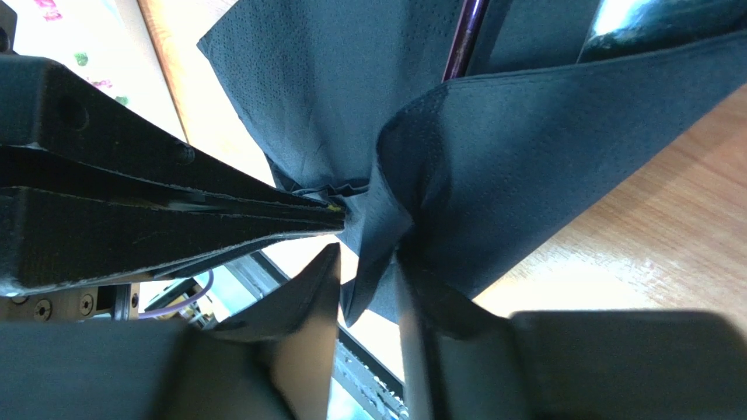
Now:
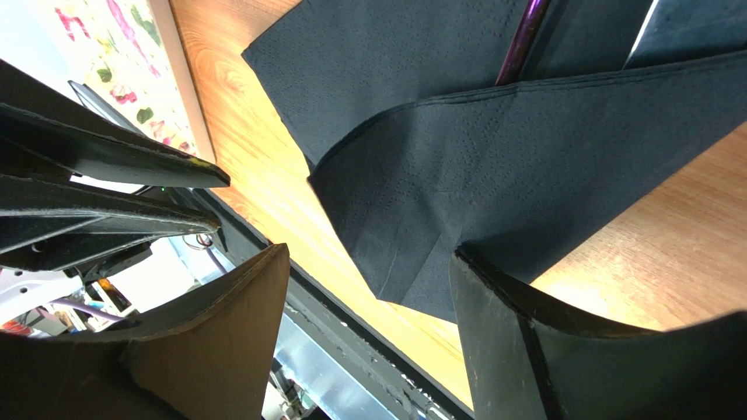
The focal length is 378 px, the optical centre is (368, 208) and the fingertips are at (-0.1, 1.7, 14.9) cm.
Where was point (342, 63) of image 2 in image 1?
[295, 57]
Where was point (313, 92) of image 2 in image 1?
[269, 86]
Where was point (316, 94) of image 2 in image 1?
[273, 89]
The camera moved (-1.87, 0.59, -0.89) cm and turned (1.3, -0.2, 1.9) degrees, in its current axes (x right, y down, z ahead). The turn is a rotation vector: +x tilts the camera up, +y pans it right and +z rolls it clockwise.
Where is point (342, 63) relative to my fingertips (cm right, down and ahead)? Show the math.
In image 1: (295, 57)
Lens distortion: small
Corrected for the turn = (295, 57) rotated by (-1.3, 0.2, -1.9) degrees = (292, 69)
Shift in x = 292 - 342 = -50 px
Pixels from centre = 292 - 368 = -76 px
Depth = (focal length * move right - pixels from centre * move ahead) / shift = (378 * (-1.87) - (-76) * (-0.89)) / (-50) = (-706.86 - 67.64) / (-50) = -774.5 / (-50) = 15.5 cm
Right of the camera = (x - centre x) * depth / focal length = (342 - 368) * 15.5 / 378 = -1.1 cm
Down from the camera = (y - centre y) * depth / focal length = (63 - 208) * 15.5 / 378 = -5.9 cm
From the fingertips = (right, down, depth) - fingertips = (-1.1, -5.9, 15.5) - (-0.1, 1.7, 14.9) = (-1.0, -7.6, 0.6) cm
Between the fingers? no
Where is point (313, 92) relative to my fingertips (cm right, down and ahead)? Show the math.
In image 1: (269, 86)
Lens distortion: small
Corrected for the turn = (269, 86) rotated by (-1.3, 0.2, -1.9) degrees = (267, 99)
Shift in x = 267 - 313 = -46 px
Pixels from centre = 267 - 368 = -101 px
Depth = (focal length * move right - pixels from centre * move ahead) / shift = (378 * (-1.87) - (-101) * (-0.89)) / (-46) = (-706.86 - 89.89) / (-46) = -796.75 / (-46) = 17.3 cm
Right of the camera = (x - centre x) * depth / focal length = (313 - 368) * 17.3 / 378 = -2.5 cm
Down from the camera = (y - centre y) * depth / focal length = (92 - 208) * 17.3 / 378 = -5.3 cm
From the fingertips = (right, down, depth) - fingertips = (-2.5, -5.3, 17.3) - (-0.1, 1.7, 14.9) = (-2.4, -7.0, 2.4) cm
Between the fingers? no
